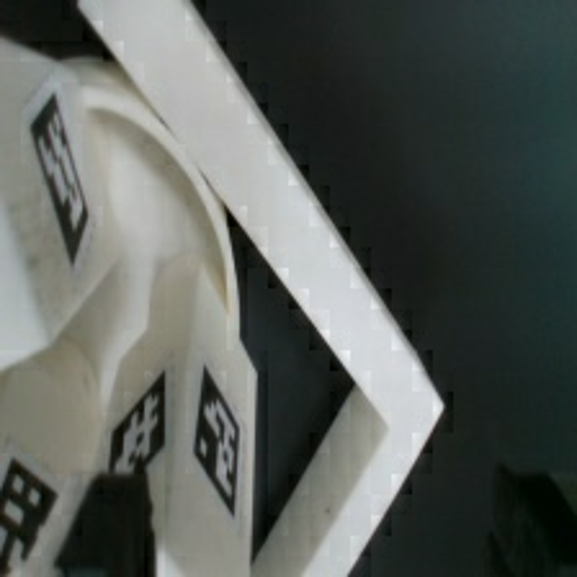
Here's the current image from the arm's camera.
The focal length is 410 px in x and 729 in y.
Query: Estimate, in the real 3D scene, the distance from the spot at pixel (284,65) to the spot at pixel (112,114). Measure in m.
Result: Roughly 0.066 m.
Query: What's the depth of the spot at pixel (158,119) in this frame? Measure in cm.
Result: The depth is 13.2 cm.
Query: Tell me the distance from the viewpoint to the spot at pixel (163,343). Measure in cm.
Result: That's 13.2 cm.
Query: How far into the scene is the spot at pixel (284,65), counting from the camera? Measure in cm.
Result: The spot at pixel (284,65) sits about 16.5 cm away.
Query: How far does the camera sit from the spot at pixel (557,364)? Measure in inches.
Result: 9.5 in or so.
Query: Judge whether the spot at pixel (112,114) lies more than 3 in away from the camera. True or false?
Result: true
